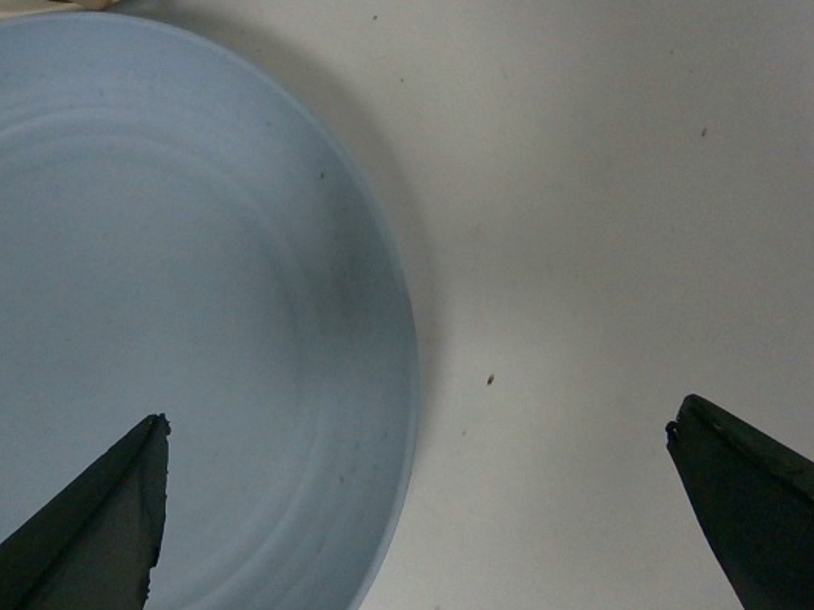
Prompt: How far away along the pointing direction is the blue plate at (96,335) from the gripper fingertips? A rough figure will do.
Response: Close to 9 centimeters.

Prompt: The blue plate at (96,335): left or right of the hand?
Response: Left, judging by the image.

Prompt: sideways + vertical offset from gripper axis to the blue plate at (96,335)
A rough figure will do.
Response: It's 9 centimeters to the left and 5 centimeters down.

